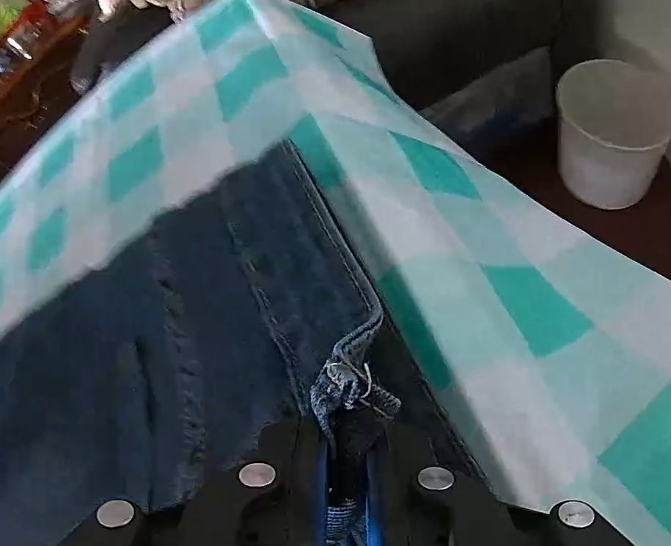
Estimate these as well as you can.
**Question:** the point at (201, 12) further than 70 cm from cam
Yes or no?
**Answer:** No.

